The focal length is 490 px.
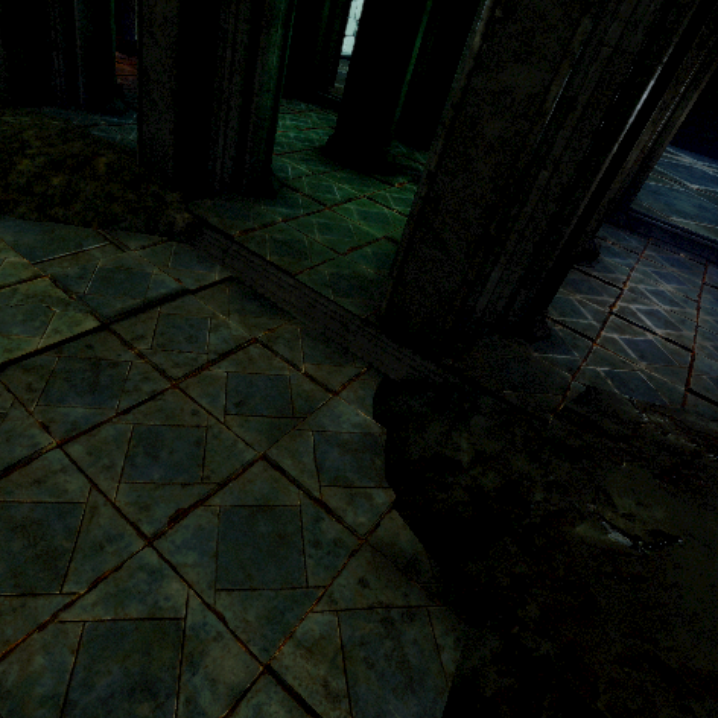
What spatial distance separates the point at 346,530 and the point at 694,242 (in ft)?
25.0

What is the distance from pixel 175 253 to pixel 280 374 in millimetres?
1818

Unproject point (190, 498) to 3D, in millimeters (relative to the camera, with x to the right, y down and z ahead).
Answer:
(-942, 764, 2662)

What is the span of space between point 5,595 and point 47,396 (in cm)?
122

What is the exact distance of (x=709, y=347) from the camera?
533 centimetres

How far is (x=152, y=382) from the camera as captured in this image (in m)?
3.20

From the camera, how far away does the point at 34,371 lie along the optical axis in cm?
299

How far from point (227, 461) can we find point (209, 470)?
13cm

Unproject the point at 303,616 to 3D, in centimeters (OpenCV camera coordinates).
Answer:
(-28, 121, 236)

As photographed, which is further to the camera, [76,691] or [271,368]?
[271,368]

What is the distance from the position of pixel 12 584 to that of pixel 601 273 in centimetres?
640

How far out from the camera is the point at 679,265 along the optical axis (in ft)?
23.9

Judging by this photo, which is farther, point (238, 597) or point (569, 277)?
point (569, 277)

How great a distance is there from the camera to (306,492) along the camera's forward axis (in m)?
2.91

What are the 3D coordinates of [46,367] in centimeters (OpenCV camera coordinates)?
(-208, 5, 305)

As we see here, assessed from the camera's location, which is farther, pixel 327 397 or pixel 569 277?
pixel 569 277

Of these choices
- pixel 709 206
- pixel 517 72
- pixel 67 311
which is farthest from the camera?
pixel 709 206

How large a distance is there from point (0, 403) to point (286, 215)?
344 cm

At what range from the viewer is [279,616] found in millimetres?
2333

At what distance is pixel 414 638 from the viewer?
7.95 feet

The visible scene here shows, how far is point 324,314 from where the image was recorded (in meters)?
4.16

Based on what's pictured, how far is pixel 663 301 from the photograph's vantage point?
6025 millimetres

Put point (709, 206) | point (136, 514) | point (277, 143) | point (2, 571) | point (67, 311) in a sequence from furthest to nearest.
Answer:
point (709, 206)
point (277, 143)
point (67, 311)
point (136, 514)
point (2, 571)
